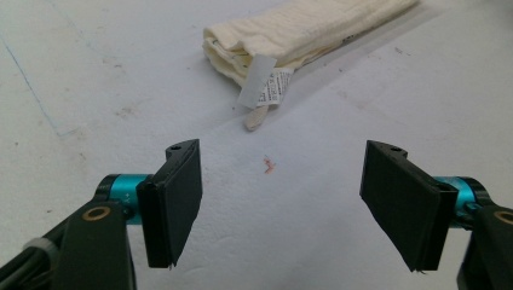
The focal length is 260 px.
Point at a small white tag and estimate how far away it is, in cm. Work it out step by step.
Position in the image: (263, 63)
Opposite edges: (245, 106), (266, 57)
Size in pixels = √((266 − 245)² + (106 − 57)²) = 53 px
Actual size ≈ 2.9 cm
Depth = focal length × actual size ÷ size in pixels = 260 × 2.9 ÷ 53 = 14.2 cm
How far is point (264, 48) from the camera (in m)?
0.183
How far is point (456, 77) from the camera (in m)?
0.234
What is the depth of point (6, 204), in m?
0.140
